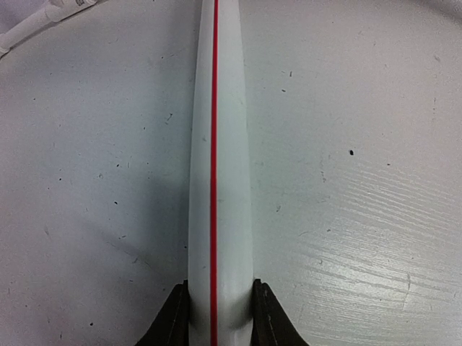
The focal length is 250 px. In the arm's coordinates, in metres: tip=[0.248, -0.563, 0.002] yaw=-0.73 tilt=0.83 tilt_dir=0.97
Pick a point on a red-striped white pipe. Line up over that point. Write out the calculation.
Red-striped white pipe: at (220, 268)
Going straight down, the gripper lands at: (225, 292)
Gap right in the image ≈ -0.002 m
Gap up in the image ≈ 0.011 m
Image right, in the arm's axes = (cos(yaw), sin(yaw)) = (cos(-0.73), sin(-0.73)) = (0.745, -0.667)
Image up, in the arm's axes = (-sin(yaw), cos(yaw)) = (0.667, 0.745)
Move = gap right × image right + gap up × image up = -0.002 × (0.745, -0.667) + 0.011 × (0.667, 0.745) = (0.006, 0.010) m
Goal = tip + move = (0.248, -0.563) + (0.006, 0.010) = (0.254, -0.553) m
Distance to move = √(0.006² + 0.010²) = 0.012 m
Already lined up (within 0.02 m)? 0.012 < 0.02, so yes
